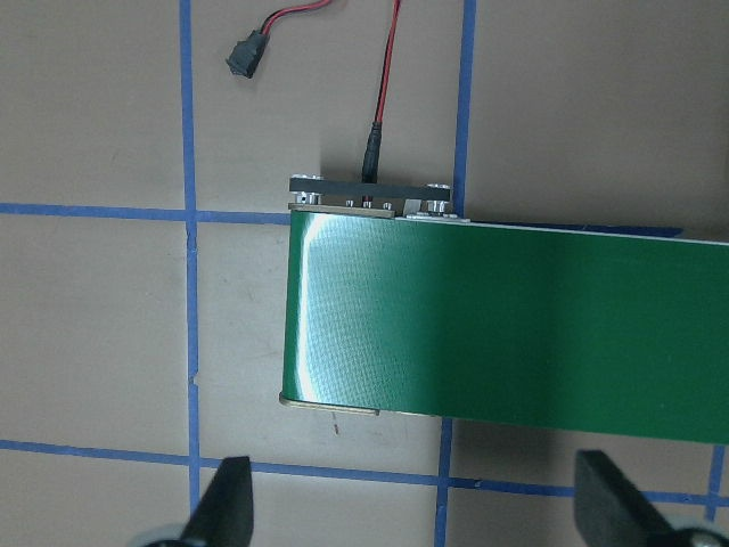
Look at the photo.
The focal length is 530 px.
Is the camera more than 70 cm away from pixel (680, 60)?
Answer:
No
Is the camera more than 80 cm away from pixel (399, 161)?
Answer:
No
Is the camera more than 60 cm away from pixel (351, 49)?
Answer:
No
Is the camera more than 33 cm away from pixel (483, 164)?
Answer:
Yes
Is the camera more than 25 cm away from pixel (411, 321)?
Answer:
Yes
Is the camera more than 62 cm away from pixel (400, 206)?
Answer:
No
